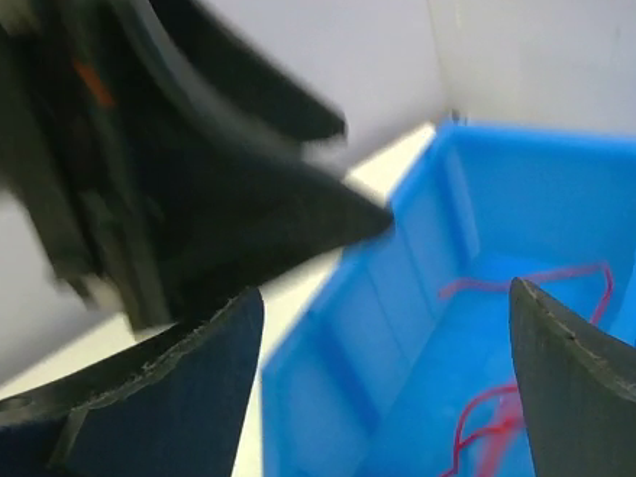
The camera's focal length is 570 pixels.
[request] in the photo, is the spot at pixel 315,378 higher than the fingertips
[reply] no
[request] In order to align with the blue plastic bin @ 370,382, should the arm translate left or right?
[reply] left
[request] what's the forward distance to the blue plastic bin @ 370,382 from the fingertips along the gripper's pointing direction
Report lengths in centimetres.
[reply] 6.0 cm
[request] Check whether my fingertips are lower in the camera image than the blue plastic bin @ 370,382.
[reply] no
